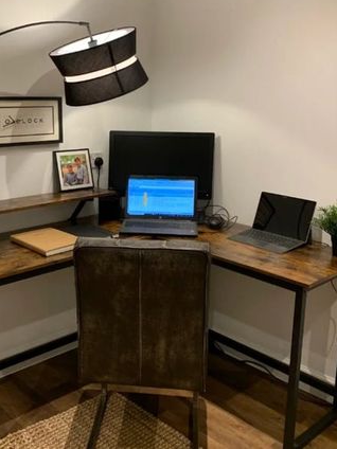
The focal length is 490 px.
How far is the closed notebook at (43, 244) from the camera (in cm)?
232.0
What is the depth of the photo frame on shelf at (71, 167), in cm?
272.7
